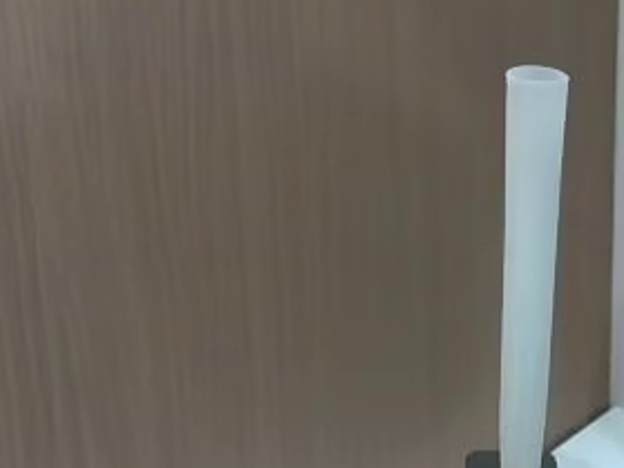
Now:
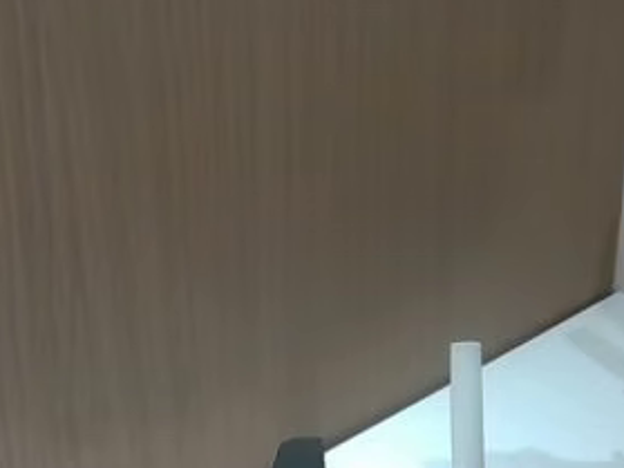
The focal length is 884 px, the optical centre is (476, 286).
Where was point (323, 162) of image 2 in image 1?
[313, 326]
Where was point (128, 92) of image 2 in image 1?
[122, 289]
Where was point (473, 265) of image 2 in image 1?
[466, 402]
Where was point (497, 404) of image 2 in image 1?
out of view
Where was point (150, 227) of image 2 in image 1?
[148, 413]
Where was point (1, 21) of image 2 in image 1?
out of view
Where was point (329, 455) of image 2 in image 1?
out of view
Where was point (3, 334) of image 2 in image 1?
out of view
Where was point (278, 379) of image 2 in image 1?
out of view
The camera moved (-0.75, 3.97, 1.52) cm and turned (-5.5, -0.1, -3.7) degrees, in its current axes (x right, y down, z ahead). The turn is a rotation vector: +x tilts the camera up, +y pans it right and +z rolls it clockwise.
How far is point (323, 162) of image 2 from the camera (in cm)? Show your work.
Match in image 1: (313, 326)
Lens distortion: small
With the camera's turn undone = (313, 326) rotated by (5.5, 0.1, 3.7) degrees = (315, 231)
Disparity in y = 231 − 162 = 69 px
Pixels from centre = 231 − 286 = -55 px
Depth = (focal length × move down − pixels from centre × move ahead) / disparity = (884 × 3.97 − (-55) × 1.52) / 69 = (3509.48 − (-83.6)) / 69 = 3593.08 / 69 = 52.1 cm
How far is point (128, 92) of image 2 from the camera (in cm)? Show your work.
Match in image 1: (122, 289)
Lens distortion: small
With the camera's turn undone = (122, 289) rotated by (5.5, 0.1, 3.7) degrees = (125, 181)
Disparity in y = 181 − 92 = 89 px
Pixels from centre = 181 − 286 = -105 px
Depth = (focal length × move down − pixels from centre × move ahead) / disparity = (884 × 3.97 − (-105) × 1.52) / 89 = (3509.48 − (-159.6)) / 89 = 3669.08 / 89 = 41.2 cm
